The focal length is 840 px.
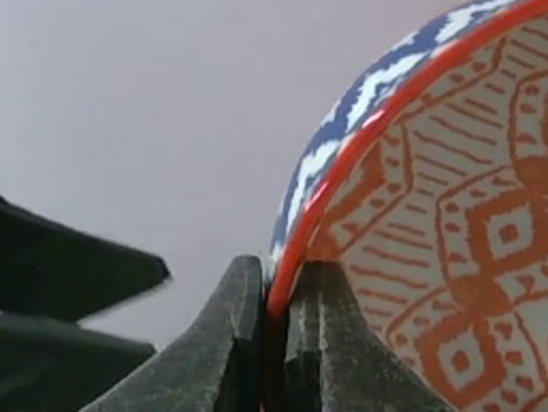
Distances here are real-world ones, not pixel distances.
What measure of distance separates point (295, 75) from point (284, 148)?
0.060 m

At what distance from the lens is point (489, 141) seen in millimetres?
172

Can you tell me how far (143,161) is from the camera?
66.7 cm

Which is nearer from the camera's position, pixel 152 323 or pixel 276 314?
pixel 276 314

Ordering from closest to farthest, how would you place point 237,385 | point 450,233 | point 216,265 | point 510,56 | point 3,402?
point 237,385 < point 510,56 < point 450,233 < point 3,402 < point 216,265

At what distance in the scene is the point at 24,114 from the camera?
0.642 metres

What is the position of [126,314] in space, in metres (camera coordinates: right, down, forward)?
(-0.121, 0.090, 0.710)

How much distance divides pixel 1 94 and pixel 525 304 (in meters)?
0.529

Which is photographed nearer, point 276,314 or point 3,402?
point 276,314

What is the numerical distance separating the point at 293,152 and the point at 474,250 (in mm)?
503

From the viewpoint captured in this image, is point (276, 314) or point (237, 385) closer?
point (237, 385)

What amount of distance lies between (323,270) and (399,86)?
32 millimetres

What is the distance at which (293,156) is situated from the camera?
68.3 centimetres

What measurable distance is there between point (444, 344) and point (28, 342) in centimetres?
15.5

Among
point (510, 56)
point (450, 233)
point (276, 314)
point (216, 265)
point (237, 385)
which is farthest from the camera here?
point (216, 265)

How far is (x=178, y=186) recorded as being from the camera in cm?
67.9

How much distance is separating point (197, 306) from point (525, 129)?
1.856 ft

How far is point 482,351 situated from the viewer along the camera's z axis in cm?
18.3

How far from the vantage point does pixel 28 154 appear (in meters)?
0.653

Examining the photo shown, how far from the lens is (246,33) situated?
64.4 cm

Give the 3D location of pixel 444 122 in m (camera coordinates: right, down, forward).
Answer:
(0.034, -0.017, 0.166)

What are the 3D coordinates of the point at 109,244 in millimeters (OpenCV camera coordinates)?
(-73, 17, 381)

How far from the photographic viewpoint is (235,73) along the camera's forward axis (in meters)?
0.654
